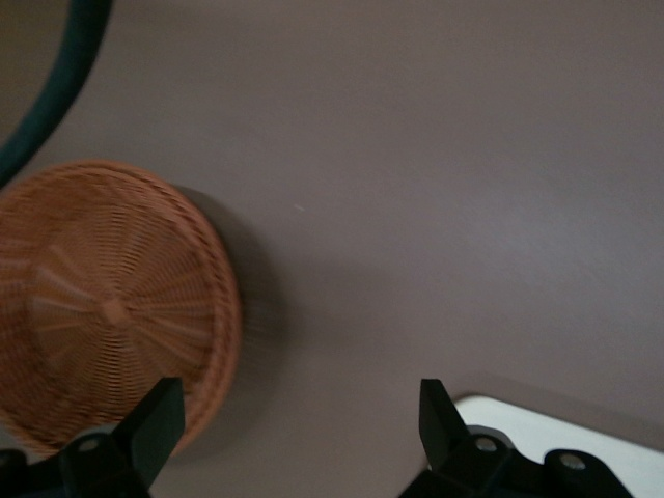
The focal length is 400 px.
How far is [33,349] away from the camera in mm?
425

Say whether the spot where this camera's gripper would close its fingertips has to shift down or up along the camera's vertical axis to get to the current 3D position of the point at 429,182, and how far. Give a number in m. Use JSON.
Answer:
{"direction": "up", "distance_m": 0.119}

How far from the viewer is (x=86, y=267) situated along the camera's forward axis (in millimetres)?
415

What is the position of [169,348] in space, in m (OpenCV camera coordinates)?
(-0.165, 0.094, 0.401)

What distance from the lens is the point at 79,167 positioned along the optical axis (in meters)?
0.367

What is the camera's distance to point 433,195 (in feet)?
1.218

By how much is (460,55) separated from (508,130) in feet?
0.267

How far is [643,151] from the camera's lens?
1.124 feet

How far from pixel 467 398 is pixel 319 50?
1.172 feet

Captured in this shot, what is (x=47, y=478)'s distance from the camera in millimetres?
98

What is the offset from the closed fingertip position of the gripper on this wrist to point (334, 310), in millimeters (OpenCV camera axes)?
(12, 2, 225)

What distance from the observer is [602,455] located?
0.355m

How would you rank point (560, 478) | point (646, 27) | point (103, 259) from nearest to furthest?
point (560, 478) < point (646, 27) < point (103, 259)

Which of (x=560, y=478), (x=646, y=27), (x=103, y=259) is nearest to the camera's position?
(x=560, y=478)

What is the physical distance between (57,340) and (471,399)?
42.5 cm

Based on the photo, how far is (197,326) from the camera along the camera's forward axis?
396 mm

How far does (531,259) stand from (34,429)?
1.638 feet

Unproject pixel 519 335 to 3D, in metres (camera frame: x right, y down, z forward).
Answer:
(0.167, 0.074, 0.364)

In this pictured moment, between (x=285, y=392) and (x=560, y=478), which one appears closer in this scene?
(x=560, y=478)

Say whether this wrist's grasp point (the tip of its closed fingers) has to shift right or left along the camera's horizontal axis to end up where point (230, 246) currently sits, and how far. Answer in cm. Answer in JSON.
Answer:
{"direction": "left", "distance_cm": 9.2}

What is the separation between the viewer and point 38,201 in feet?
1.274

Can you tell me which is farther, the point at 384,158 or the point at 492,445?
the point at 384,158

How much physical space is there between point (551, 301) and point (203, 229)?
31.4 cm

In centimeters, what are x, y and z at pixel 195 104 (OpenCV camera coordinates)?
(-14.0, -15.1, 40.3)

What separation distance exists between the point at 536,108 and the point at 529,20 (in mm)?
78

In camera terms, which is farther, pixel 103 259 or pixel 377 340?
pixel 103 259

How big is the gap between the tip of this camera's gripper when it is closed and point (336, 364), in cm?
23.4
